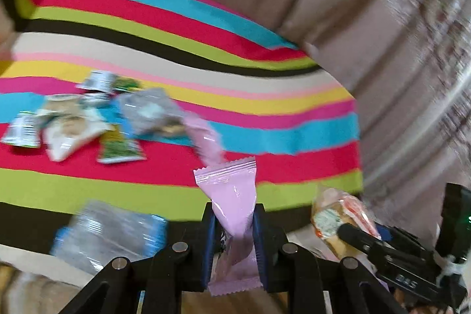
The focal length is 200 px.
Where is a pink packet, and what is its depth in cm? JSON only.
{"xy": [204, 137], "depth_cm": 26.1}
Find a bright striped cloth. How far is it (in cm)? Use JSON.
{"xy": [292, 96], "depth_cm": 45.1}
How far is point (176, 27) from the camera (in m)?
0.40
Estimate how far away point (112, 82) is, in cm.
25.3
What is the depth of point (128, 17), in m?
0.33
